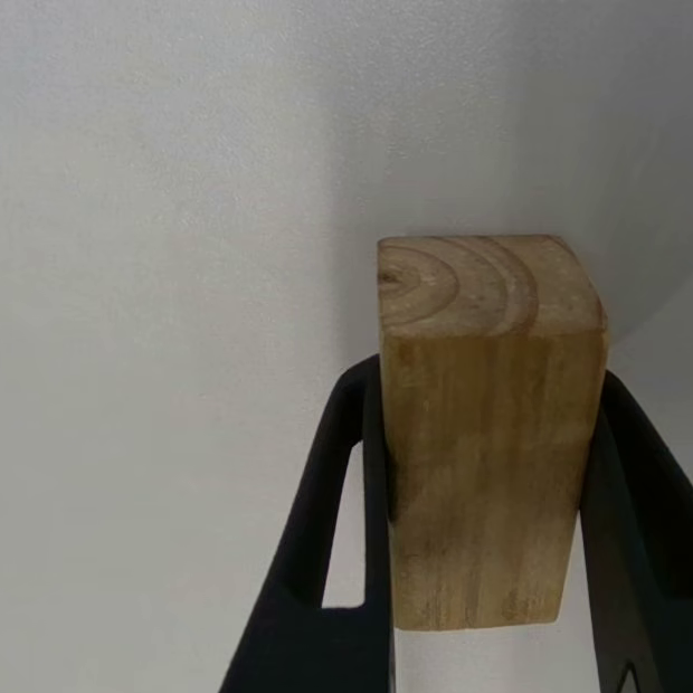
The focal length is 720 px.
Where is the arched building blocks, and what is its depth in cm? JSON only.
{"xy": [487, 436], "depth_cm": 9.6}
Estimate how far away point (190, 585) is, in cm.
17.5
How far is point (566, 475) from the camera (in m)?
0.101
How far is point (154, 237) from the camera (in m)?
0.125
